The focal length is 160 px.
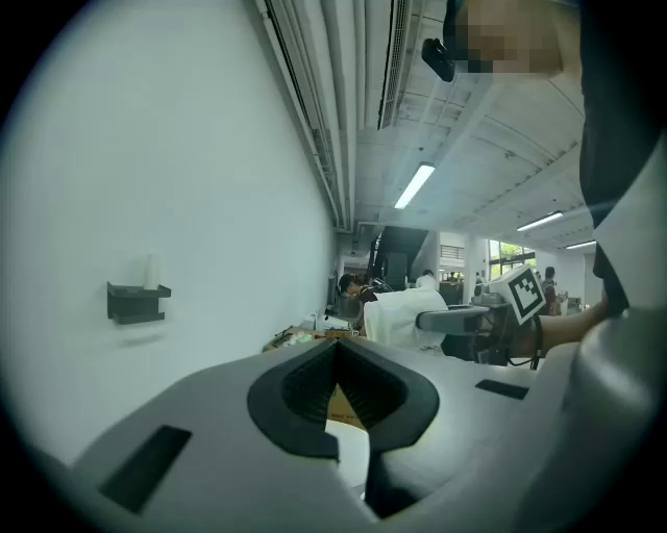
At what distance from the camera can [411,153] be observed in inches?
74.94

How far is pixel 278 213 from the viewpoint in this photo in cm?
122.1

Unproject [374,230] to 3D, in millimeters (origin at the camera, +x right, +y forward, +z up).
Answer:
(1272, 4691, 1046)

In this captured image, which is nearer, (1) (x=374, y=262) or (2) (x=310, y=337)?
(2) (x=310, y=337)

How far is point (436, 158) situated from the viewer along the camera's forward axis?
1.840m

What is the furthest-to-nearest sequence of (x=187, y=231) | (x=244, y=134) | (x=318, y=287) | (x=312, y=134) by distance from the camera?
(x=318, y=287) > (x=312, y=134) > (x=244, y=134) > (x=187, y=231)

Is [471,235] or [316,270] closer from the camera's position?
[316,270]

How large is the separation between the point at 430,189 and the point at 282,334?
344.3 centimetres

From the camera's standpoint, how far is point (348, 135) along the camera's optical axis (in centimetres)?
137.2

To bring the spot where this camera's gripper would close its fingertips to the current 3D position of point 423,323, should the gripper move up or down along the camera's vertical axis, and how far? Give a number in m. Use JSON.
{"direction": "down", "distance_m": 0.027}

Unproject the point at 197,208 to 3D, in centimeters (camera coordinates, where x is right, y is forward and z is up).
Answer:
(-53.4, 48.8, 22.1)

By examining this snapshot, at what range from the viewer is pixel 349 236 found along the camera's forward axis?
16.306 feet

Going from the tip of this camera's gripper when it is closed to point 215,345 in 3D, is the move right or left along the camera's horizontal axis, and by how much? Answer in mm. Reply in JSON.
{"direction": "left", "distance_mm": 577}

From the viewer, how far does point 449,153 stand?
1615mm

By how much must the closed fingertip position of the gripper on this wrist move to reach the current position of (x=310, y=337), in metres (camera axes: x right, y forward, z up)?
(-0.198, 1.107, -0.550)

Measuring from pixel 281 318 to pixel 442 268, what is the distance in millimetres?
4468

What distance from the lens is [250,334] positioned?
2.995 ft

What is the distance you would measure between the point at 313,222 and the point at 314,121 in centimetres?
130.6

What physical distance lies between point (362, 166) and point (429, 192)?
1.510m

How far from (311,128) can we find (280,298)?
1795mm

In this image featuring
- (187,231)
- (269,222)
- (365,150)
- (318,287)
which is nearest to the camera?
(187,231)

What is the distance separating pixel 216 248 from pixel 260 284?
45.8cm

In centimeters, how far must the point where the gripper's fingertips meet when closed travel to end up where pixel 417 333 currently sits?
14.6

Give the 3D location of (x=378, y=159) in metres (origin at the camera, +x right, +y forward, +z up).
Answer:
(0.718, 2.166, 1.656)

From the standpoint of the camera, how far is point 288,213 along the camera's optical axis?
55.01 inches

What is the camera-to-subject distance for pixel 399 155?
6.551ft
